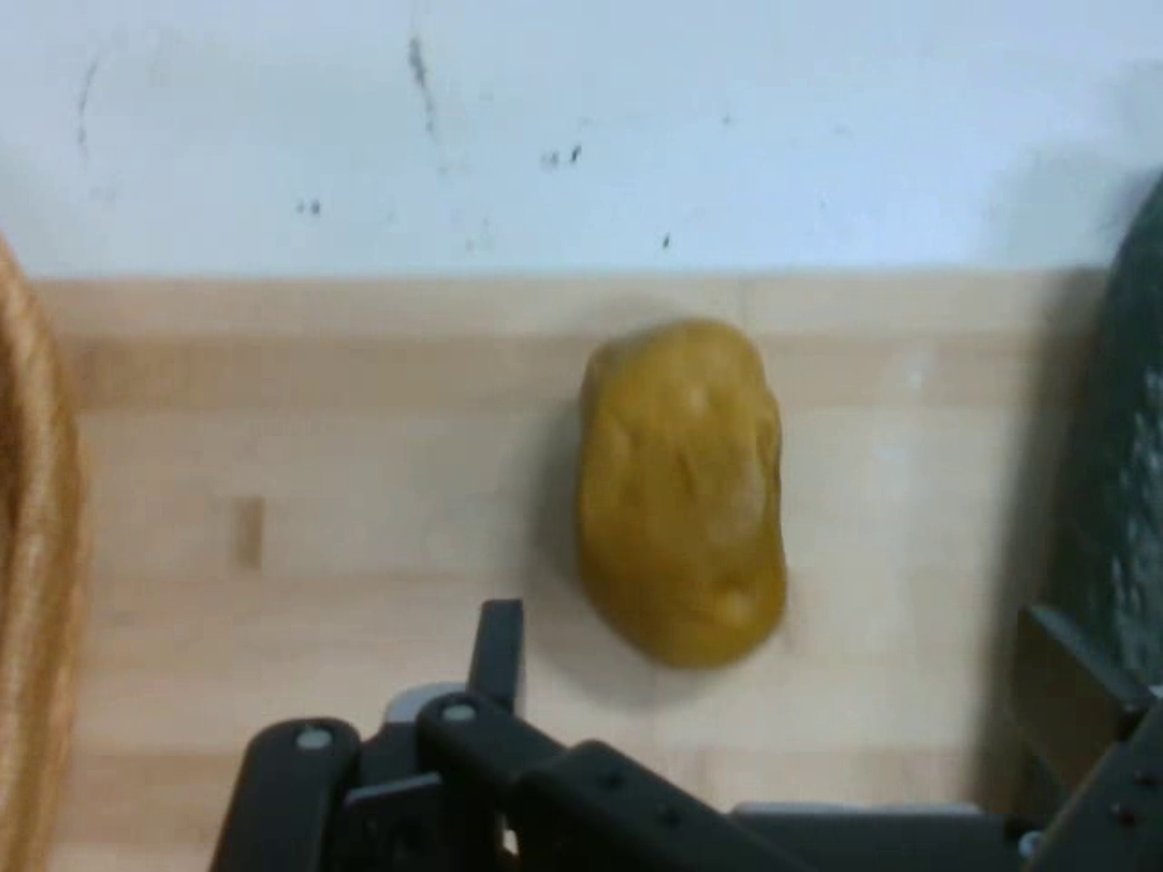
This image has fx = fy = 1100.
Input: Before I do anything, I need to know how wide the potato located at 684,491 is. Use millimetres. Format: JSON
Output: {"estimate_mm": 51}
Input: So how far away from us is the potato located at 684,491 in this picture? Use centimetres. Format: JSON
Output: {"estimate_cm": 27.2}
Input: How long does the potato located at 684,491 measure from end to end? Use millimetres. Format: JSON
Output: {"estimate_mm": 91}
